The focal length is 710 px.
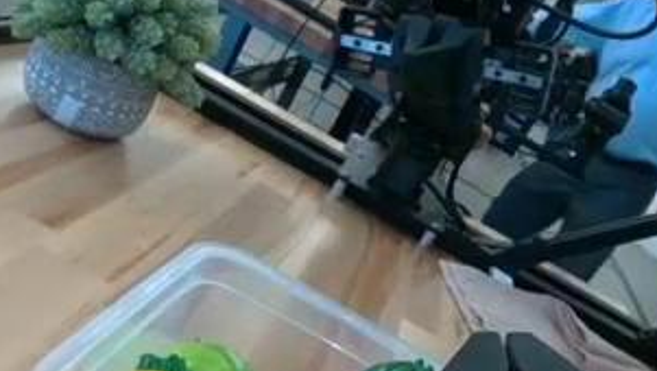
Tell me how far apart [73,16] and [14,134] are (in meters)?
0.09

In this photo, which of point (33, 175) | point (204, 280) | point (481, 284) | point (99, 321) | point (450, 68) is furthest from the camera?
point (481, 284)

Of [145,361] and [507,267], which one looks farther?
[507,267]

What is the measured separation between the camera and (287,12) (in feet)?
5.88

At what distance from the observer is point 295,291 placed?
0.37 m

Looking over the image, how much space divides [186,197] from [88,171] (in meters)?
0.07

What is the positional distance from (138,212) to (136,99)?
0.328ft

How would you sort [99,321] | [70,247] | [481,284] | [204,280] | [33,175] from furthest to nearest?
[481,284]
[33,175]
[70,247]
[204,280]
[99,321]

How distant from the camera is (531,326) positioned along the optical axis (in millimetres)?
664

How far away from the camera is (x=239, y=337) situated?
1.264 ft

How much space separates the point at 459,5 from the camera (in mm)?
594

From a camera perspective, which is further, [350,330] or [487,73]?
[487,73]

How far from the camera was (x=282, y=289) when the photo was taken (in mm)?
370

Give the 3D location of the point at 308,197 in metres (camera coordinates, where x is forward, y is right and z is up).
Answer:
(0.700, -0.016, -0.013)

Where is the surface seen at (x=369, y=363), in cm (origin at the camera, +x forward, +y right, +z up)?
(37.5, 2.3, -9.5)

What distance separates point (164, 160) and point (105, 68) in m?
0.10

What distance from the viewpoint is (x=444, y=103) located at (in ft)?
2.06

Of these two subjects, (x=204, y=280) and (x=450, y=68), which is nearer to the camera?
(x=204, y=280)

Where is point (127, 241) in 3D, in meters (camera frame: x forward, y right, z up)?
(0.476, -0.125, -0.037)

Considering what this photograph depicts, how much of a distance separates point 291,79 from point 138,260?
5.500 feet

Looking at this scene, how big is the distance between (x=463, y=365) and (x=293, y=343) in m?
0.30

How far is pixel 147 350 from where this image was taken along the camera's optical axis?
0.33 metres

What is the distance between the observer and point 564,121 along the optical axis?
0.56 metres
